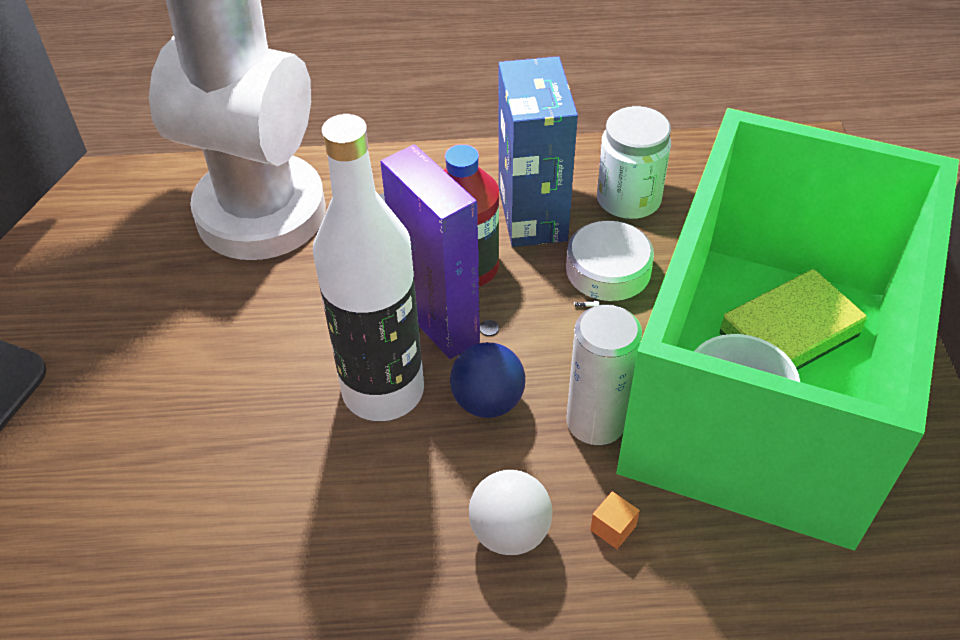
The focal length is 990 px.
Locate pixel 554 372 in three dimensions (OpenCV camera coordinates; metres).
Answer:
(0.069, 0.049, 0.921)

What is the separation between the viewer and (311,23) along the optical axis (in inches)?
96.99

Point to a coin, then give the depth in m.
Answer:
(489, 328), 0.953 m

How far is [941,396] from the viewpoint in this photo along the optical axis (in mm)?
897

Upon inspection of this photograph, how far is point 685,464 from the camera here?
801 mm

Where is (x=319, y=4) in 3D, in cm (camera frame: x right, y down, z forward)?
(-40.8, -80.2, 251.8)

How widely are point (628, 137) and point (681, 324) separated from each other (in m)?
0.200

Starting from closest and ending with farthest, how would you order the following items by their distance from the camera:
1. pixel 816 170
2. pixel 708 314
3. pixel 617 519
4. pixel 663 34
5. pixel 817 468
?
pixel 817 468, pixel 617 519, pixel 816 170, pixel 708 314, pixel 663 34

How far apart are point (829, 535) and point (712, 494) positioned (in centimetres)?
9.6

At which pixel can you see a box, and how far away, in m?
(536, 150), 0.929 m

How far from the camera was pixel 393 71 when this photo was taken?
2.331 meters

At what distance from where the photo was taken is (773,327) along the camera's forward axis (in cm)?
91.1

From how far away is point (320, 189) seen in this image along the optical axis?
103.8cm

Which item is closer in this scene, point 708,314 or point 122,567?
point 122,567

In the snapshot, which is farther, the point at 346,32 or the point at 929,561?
the point at 346,32

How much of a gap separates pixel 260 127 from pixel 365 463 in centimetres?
31.5

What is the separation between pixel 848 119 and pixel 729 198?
140.6cm

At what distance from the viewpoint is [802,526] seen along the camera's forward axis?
0.803 meters

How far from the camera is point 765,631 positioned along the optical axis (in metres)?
0.758
